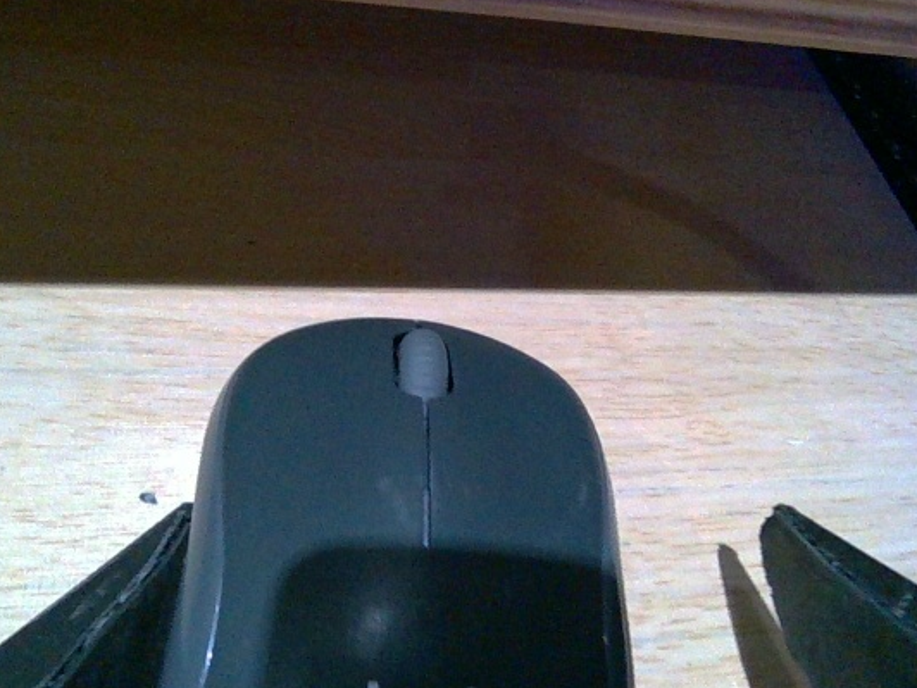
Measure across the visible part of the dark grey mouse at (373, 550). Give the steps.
Actual span ≈ 5.2 cm
Edge pixels: (190, 550), (617, 550)
Span in the image = 617 - 190 = 427 px
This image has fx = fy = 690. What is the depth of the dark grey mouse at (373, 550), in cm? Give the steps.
Distance from the camera = focal length * actual span / span in the image = 690 * 5.2 / 427 = 8.4 cm
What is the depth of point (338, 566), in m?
0.08
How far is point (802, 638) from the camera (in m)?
0.09
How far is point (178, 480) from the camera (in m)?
0.11
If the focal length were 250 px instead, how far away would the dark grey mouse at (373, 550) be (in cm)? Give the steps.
Distance from the camera = focal length * actual span / span in the image = 250 * 5.2 / 427 = 3.0 cm
